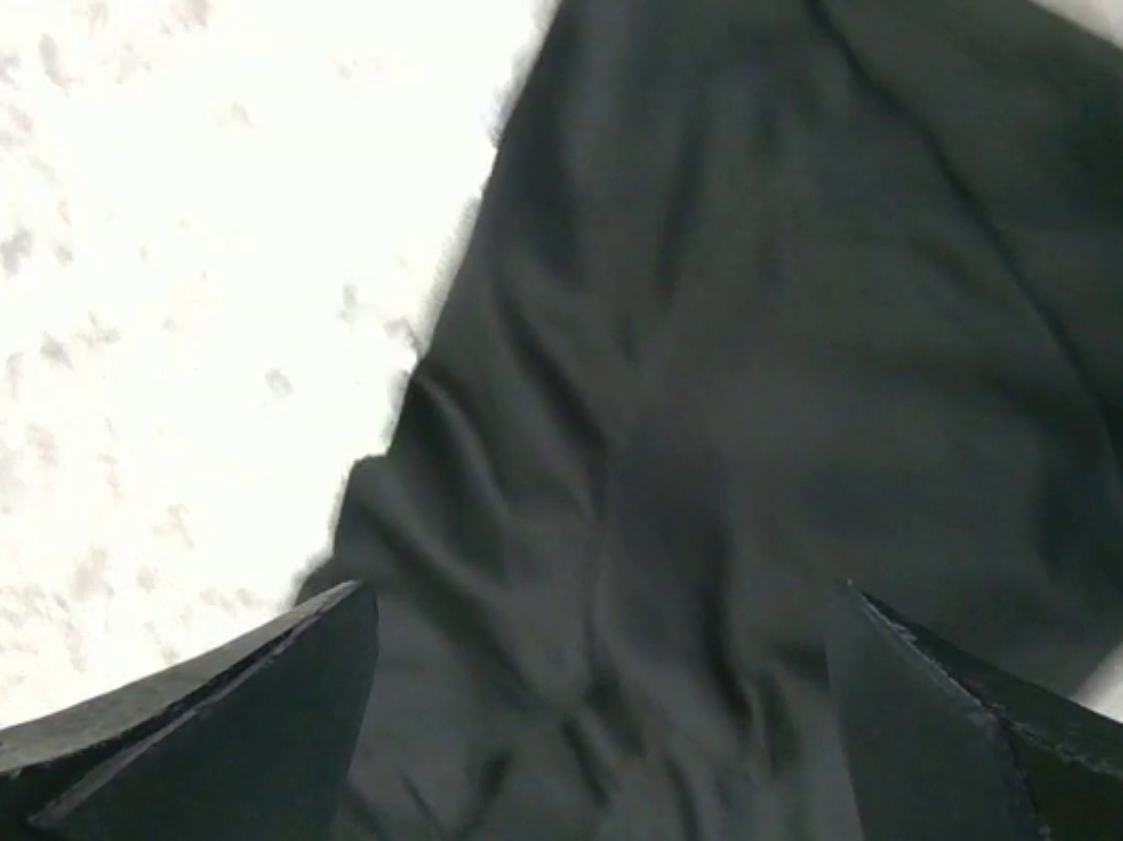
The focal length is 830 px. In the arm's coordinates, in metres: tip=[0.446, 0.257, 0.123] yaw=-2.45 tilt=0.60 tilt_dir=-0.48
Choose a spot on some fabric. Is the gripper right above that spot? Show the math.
Fabric: pixel (888, 295)
Where the gripper would land: (703, 454)
Gap right in the image ≈ 0.049 m
Gap up in the image ≈ 0.047 m
Image right, in the arm's axes = (cos(yaw), sin(yaw)) = (cos(-2.45), sin(-2.45)) = (-0.770, -0.638)
Image up, in the arm's axes = (-sin(yaw), cos(yaw)) = (0.638, -0.770)
Move = gap right × image right + gap up × image up = 0.049 × (-0.770, -0.638) + 0.047 × (0.638, -0.770) = (-0.008, -0.067) m
Goal = tip + move = (0.446, 0.257) + (-0.008, -0.067) = (0.438, 0.190) m
Distance to move = √((-0.008)² + (-0.067)²) = 0.067 m
Lined up (within 0.02 m)? 0.067 ≥ 0.02, so no
